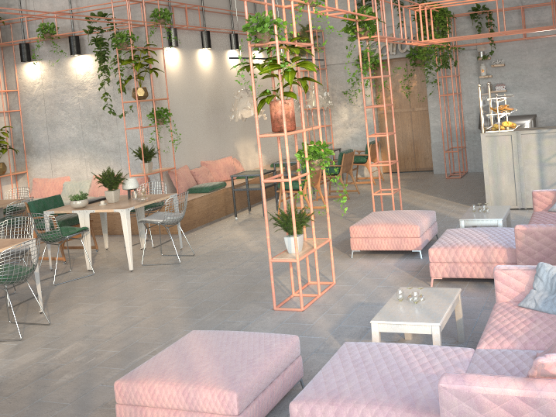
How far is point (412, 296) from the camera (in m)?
5.285
